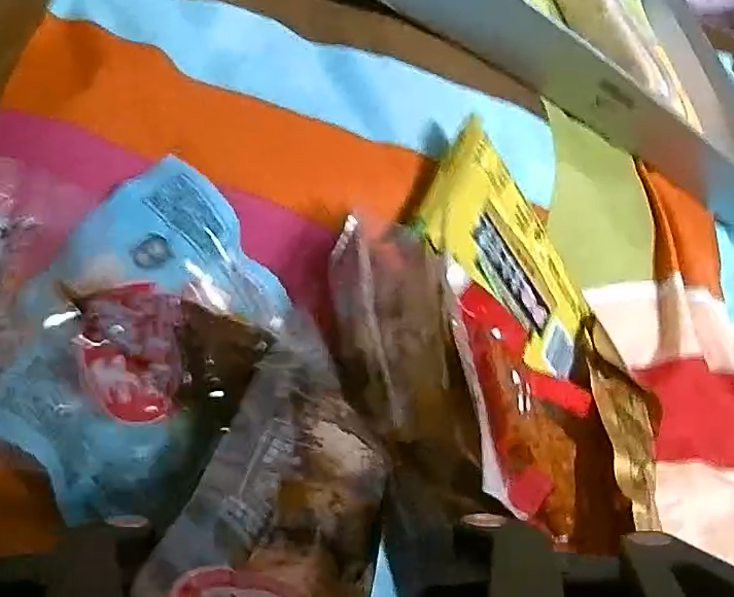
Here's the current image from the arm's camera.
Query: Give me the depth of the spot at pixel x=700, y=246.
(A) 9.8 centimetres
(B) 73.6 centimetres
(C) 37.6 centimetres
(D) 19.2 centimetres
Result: (C)
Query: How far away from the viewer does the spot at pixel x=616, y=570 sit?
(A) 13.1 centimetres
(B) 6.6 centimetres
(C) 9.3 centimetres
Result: (C)
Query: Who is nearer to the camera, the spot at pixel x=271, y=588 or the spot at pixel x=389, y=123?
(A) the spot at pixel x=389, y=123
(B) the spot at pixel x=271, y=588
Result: (B)
